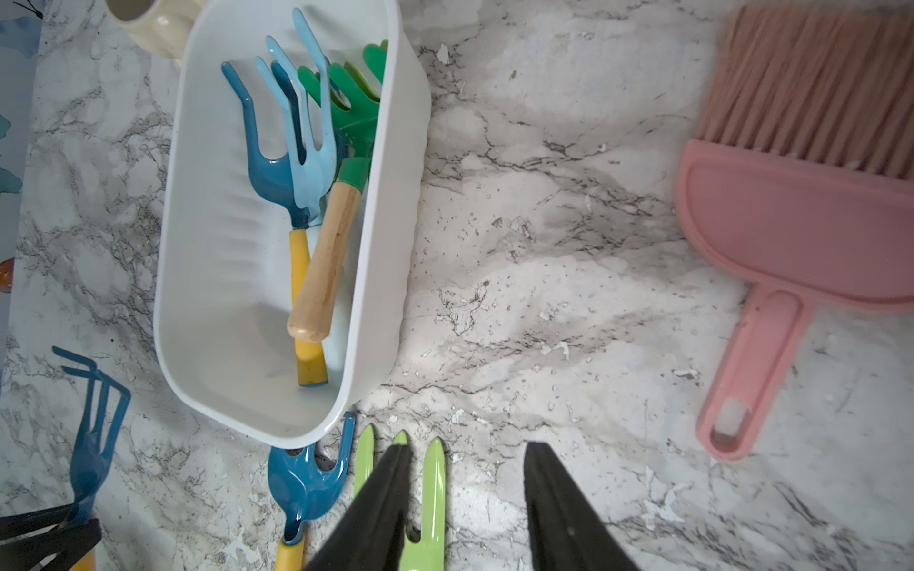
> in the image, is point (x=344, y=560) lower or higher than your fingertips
Lower.
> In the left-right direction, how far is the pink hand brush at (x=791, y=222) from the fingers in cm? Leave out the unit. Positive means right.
+15.2
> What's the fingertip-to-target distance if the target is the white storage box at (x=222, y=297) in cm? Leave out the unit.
23.4
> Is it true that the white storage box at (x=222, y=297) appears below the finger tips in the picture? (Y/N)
N.
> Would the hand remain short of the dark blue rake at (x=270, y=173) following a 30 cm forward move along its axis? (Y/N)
N.
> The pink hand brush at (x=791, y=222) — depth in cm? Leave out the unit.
14.7
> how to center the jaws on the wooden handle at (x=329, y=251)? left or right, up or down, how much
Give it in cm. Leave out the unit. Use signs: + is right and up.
(-7.5, +2.2)
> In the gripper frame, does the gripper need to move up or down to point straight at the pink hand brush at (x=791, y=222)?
up
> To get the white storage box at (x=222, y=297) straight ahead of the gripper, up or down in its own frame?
down
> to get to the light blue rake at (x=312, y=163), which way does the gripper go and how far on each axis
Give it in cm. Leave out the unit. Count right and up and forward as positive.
(-9.6, +6.1, +15.2)
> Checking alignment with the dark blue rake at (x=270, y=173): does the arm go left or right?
left
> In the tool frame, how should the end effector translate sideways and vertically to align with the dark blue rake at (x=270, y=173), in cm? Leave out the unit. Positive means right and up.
(-13.2, +5.3)
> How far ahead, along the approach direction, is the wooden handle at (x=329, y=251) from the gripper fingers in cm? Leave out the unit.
10.5
